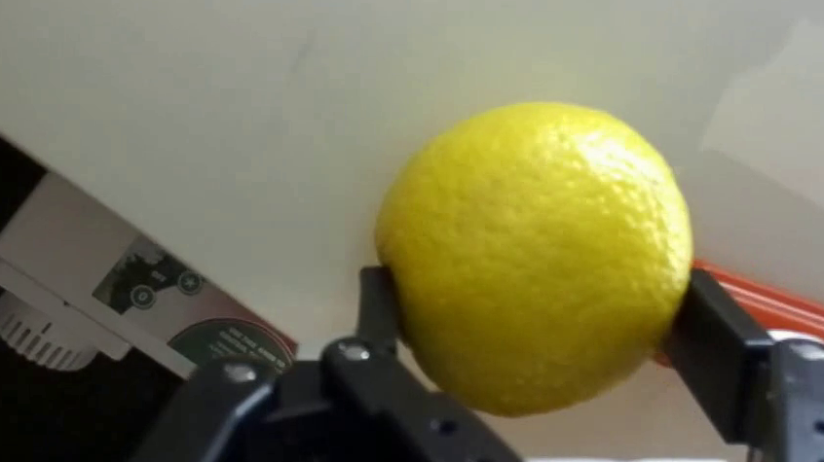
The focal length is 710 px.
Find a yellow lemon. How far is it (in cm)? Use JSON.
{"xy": [533, 240], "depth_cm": 14.5}
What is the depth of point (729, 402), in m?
0.136
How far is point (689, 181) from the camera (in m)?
0.194
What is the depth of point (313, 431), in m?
0.115
